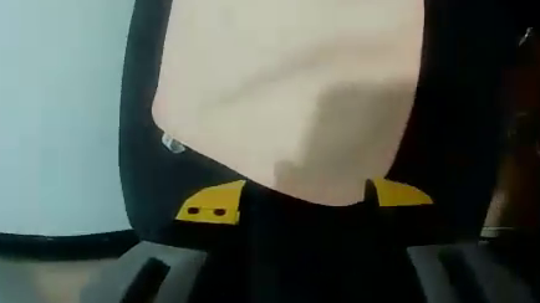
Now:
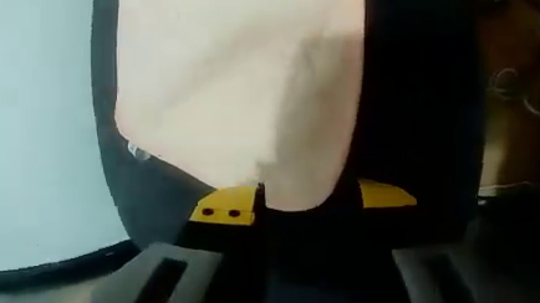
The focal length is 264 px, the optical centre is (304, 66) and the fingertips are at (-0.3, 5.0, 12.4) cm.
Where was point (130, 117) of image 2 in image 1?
[171, 112]
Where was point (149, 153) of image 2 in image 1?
[185, 145]
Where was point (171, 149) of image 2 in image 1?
[208, 143]
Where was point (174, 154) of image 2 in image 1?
[212, 148]
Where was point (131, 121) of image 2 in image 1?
[172, 115]
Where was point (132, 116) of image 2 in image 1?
[175, 111]
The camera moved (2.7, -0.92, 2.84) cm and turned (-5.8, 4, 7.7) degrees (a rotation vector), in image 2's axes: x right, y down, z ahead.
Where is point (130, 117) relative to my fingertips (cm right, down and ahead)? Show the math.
Match in image 1: (171, 112)
Lens distortion: too large to triangulate
Depth: about 25.7 cm
Right of the camera: about -20.5 cm
Down from the camera: about 6.0 cm
From the fingertips = (right, down, depth) - fingertips = (-20.5, 6.0, 25.7) - (-0.3, 5.0, 12.4) = (-20.2, 1.0, 13.3) cm
Between the fingers? no
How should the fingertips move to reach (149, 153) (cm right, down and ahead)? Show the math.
Match in image 1: (185, 145)
Lens distortion: too large to triangulate
Depth: about 23.3 cm
Right of the camera: about -16.3 cm
Down from the camera: about 9.2 cm
From the fingertips = (right, down, depth) - fingertips = (-16.3, 9.2, 23.3) - (-0.3, 5.0, 12.4) = (-16.0, 4.2, 10.9) cm
Between the fingers? no
